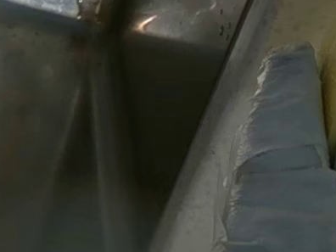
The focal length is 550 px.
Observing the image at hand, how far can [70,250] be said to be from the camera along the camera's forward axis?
0.816ft

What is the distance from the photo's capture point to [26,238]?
0.252 metres

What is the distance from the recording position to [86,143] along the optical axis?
1.006 ft

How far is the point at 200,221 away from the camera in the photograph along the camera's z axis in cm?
22.3

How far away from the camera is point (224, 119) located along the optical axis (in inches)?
7.69
